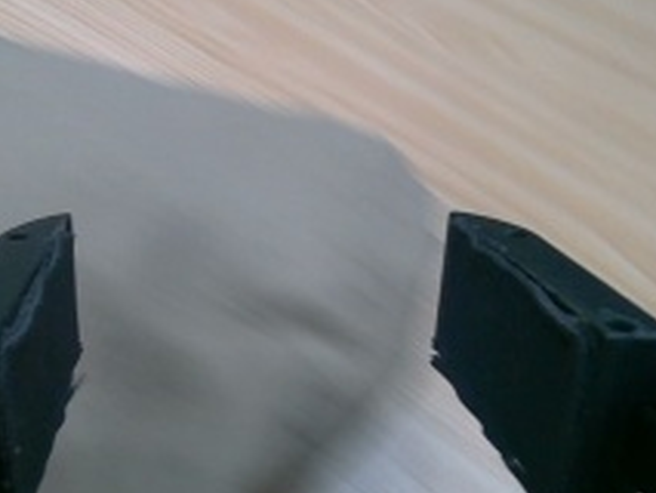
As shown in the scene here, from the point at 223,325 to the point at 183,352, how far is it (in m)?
0.014

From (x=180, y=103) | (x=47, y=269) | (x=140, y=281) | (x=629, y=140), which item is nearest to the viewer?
(x=47, y=269)

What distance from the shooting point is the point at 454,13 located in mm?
298

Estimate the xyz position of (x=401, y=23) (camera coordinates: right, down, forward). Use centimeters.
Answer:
(3.0, -9.3, 28.5)

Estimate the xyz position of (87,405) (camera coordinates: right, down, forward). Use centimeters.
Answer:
(-5.8, 3.9, 15.7)

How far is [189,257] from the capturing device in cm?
19.0

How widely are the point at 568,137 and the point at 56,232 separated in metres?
0.218

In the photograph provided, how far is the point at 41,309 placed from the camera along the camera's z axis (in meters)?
0.076

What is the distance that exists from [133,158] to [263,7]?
0.333ft

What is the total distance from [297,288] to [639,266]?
0.113 meters

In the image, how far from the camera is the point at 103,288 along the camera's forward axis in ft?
0.578

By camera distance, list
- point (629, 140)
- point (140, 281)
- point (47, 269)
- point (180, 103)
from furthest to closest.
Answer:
point (629, 140) > point (180, 103) > point (140, 281) > point (47, 269)

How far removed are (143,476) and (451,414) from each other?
80 mm

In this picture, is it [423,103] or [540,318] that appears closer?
[540,318]

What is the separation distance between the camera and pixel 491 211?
232 mm

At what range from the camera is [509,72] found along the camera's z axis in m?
0.282

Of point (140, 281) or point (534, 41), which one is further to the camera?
point (534, 41)

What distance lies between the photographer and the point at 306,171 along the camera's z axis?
0.222 m

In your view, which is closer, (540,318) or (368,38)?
(540,318)

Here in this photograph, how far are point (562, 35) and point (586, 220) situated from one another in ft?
0.351

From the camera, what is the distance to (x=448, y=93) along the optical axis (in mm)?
264

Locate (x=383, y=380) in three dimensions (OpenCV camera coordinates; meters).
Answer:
(0.014, 0.035, 0.184)

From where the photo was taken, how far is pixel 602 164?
0.261 meters
